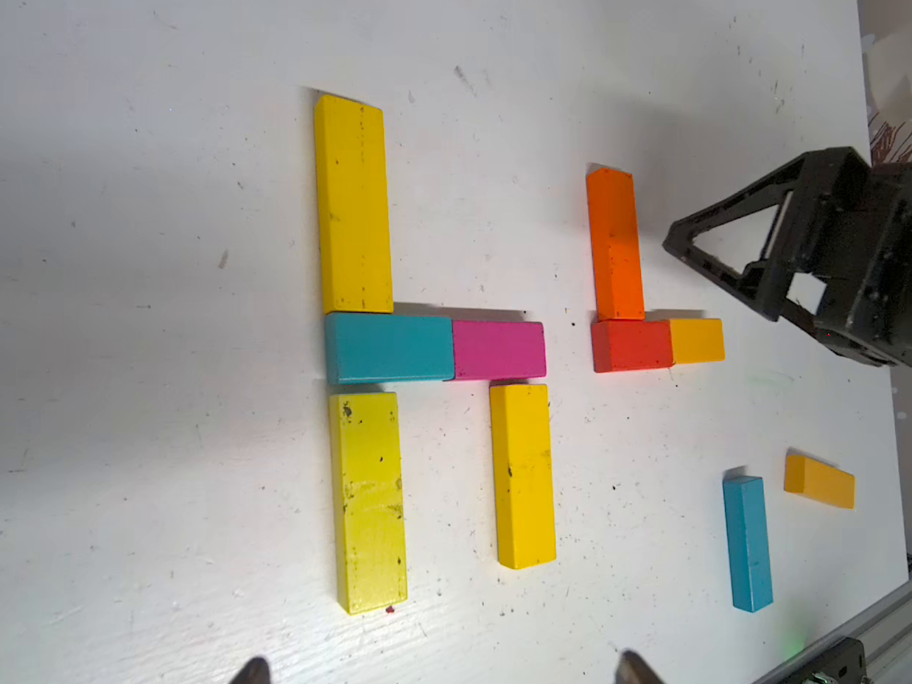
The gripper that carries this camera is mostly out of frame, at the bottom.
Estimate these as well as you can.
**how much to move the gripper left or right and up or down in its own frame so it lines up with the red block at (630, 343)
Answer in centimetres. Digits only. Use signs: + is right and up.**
11.8, -2.3

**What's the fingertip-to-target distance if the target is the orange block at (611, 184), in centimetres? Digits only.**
29.3

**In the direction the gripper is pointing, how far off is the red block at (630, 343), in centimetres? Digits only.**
22.4

